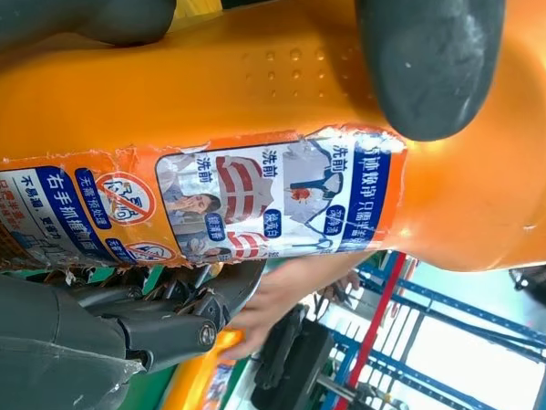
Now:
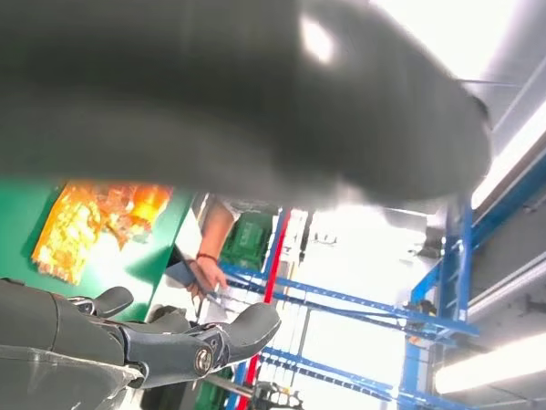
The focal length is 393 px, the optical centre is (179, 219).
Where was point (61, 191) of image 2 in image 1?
hidden
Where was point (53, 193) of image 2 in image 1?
hidden
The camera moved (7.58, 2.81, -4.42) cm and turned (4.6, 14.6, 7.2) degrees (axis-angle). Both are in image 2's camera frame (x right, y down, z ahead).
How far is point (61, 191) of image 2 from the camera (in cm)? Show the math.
Same point in image 1: hidden, so can't triangulate
Depth by eye ≈ 47.8 cm
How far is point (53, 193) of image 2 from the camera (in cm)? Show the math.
Same point in image 1: hidden, so can't triangulate
Depth by eye ≈ 46.9 cm
